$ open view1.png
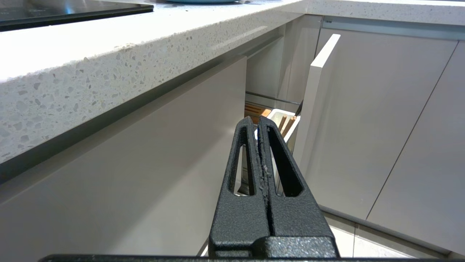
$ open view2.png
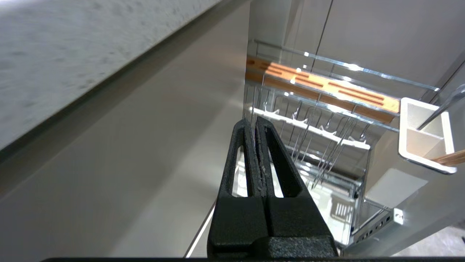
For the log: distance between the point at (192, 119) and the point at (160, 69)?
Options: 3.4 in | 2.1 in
3.4 in
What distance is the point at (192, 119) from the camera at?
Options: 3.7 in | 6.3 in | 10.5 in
10.5 in
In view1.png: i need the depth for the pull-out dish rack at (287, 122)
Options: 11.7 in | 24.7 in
24.7 in
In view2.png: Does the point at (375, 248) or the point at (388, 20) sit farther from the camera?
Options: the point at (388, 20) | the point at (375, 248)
the point at (375, 248)
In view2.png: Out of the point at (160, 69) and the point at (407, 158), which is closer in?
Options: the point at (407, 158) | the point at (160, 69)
the point at (160, 69)
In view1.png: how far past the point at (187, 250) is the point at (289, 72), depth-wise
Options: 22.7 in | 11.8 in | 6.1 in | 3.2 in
11.8 in
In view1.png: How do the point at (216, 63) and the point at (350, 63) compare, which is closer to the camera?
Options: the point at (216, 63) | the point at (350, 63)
the point at (216, 63)
